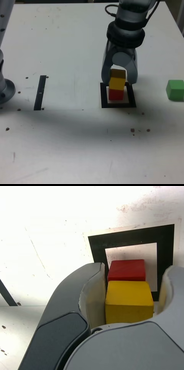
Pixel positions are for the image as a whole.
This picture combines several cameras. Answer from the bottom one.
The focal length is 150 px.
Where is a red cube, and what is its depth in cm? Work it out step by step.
Position in the image: (126, 270)
Edge pixels: (109, 270), (145, 270)
Size in the image = 145 - 109 = 36 px
Physical size: about 3.9 cm
Distance from the camera = focal length * physical size / size in the image = 150 * 3.9 / 36 = 16.2 cm
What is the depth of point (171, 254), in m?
0.175
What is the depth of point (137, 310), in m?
0.121
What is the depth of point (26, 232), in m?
0.193
